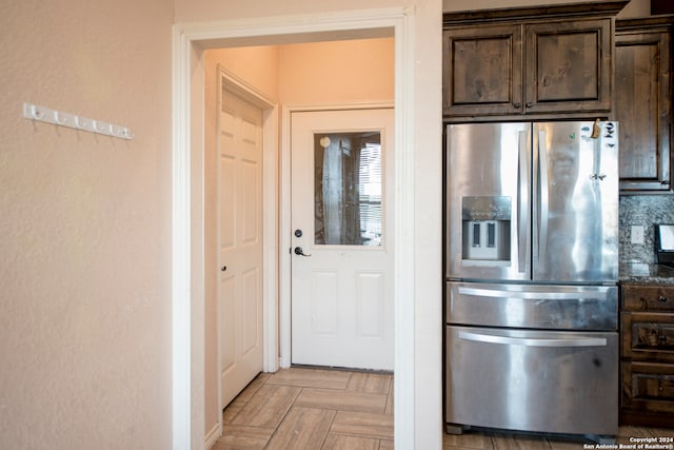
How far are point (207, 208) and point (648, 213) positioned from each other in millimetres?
2951

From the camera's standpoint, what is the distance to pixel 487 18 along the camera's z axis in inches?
90.5

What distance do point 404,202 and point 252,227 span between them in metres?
1.53

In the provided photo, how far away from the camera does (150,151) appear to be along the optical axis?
1.81m

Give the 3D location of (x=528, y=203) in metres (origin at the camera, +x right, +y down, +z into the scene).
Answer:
(1.03, -0.11, 2.24)

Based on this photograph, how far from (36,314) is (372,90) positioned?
261 centimetres

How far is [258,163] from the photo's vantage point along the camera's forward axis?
3174mm

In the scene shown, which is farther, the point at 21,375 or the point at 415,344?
the point at 415,344

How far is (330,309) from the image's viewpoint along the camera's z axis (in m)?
3.33

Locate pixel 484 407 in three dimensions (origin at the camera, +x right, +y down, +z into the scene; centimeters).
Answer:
(82, 100, 230)

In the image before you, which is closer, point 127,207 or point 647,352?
point 127,207

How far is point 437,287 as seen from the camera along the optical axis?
1.84 m

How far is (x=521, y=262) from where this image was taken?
2252 millimetres

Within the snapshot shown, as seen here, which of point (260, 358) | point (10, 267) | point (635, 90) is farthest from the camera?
point (260, 358)

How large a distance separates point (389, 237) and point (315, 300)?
2.56 ft

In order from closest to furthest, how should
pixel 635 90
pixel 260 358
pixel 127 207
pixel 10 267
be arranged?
pixel 10 267
pixel 127 207
pixel 635 90
pixel 260 358

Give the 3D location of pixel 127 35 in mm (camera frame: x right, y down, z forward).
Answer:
(-845, -767, 1687)

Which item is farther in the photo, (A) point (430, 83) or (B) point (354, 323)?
(B) point (354, 323)

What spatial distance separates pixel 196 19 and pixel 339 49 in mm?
1485

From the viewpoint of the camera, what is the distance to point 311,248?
10.9ft

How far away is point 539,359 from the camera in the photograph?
2238 mm

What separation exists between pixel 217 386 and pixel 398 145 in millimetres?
1658

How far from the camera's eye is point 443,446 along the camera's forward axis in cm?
228
